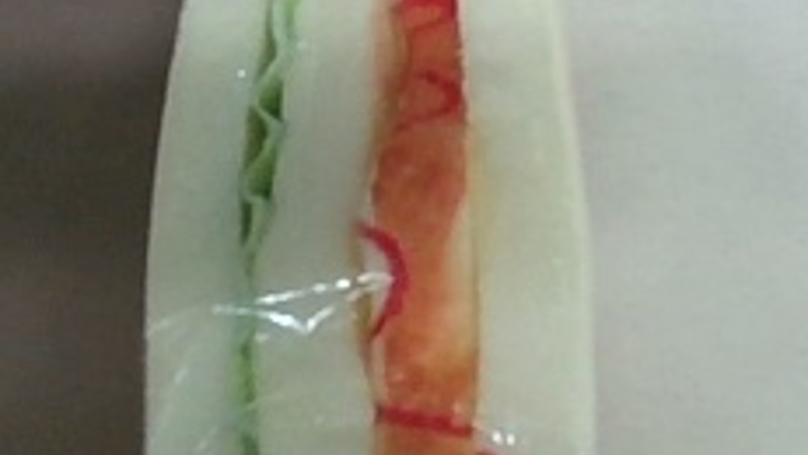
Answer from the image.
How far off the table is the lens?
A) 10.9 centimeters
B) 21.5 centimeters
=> B
